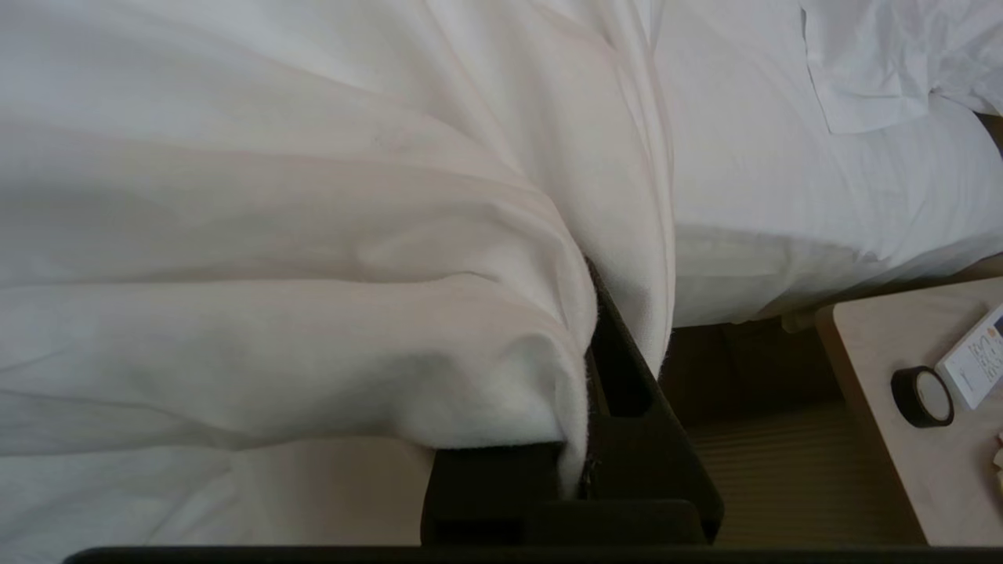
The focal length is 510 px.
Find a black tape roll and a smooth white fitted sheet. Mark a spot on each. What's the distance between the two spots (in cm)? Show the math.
Black tape roll: at (907, 390), depth ≈ 44.6 cm
Smooth white fitted sheet: at (820, 214), depth ≈ 41.0 cm
Difference in the image plane ≈ 18.4 cm
Depth difference = 44.6 - 41.0 = 3.6 cm
Straight-line distance = √(difference in the image plane² + depth difference²) = √(18.4² + 3.6²) = 18.7 cm
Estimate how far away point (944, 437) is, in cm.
46.1
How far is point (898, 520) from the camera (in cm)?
42.7
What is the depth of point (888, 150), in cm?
45.4
